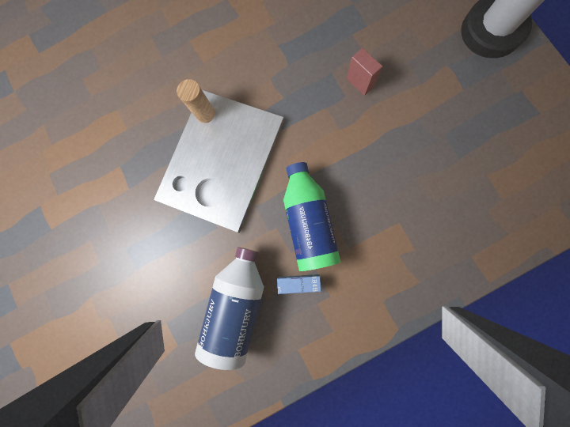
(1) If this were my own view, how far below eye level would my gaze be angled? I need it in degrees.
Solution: 82
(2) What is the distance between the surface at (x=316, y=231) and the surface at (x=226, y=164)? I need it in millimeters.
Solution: 171
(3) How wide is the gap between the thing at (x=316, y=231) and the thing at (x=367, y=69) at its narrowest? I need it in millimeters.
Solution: 144
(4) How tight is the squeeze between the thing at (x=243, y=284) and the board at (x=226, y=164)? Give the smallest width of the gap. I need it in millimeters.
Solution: 26
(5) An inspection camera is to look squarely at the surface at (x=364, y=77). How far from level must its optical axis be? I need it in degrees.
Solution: 0
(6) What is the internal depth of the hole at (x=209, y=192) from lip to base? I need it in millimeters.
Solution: 11
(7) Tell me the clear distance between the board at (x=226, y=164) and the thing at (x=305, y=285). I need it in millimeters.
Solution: 86
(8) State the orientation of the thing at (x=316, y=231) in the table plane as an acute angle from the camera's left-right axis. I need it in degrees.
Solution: 78
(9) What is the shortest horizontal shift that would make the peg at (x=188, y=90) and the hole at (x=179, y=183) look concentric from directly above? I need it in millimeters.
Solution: 114
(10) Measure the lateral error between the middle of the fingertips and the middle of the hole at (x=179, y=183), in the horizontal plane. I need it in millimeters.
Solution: 221
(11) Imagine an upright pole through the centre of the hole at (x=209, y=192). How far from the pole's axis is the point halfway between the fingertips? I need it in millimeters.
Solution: 176
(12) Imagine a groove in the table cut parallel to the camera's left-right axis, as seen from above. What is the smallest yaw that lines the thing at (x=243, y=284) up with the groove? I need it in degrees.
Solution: 76
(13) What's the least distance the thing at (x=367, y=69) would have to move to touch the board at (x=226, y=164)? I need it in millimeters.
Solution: 116
